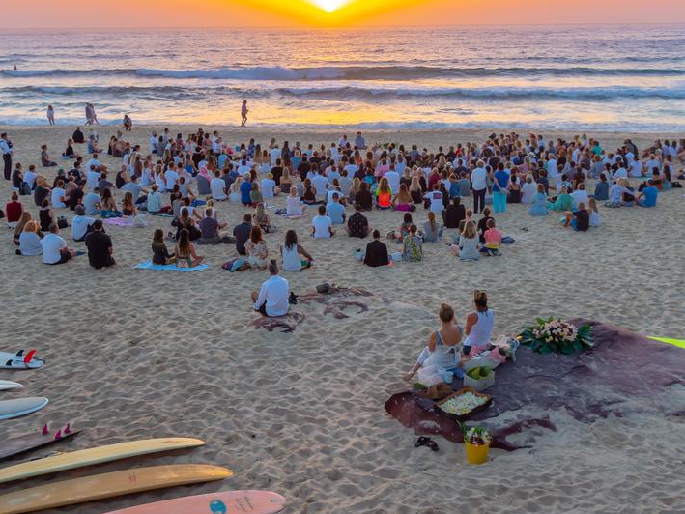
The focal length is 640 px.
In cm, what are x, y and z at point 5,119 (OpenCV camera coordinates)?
(-1998, -816, 3723)

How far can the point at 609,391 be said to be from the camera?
290 inches

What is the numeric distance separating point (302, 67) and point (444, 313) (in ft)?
218

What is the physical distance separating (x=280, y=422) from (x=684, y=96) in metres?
47.2

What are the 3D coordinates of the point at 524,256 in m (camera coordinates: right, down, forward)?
(3.70, -0.02, 13.13)

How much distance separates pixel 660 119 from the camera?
36.4 m

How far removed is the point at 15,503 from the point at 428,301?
22.2 ft

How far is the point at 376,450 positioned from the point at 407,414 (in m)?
0.65

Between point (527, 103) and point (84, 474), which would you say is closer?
point (84, 474)

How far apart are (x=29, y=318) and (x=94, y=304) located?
98cm

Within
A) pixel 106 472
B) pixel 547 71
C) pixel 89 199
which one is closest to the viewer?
pixel 106 472

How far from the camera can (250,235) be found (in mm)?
12550

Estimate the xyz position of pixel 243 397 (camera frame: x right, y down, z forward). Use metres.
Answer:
(-1.16, 1.64, 7.60)

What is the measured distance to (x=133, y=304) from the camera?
1045 cm

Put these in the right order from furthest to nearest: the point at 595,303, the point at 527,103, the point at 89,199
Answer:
1. the point at 527,103
2. the point at 89,199
3. the point at 595,303

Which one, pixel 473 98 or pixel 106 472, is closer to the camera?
pixel 106 472

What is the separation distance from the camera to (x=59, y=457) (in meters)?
6.26

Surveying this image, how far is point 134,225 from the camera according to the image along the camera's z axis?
15232 millimetres

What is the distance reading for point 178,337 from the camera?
9186mm

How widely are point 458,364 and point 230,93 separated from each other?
46478mm

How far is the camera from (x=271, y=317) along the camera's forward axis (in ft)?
31.8

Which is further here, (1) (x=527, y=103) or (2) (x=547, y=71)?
(2) (x=547, y=71)

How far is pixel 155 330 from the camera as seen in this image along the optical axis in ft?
30.9
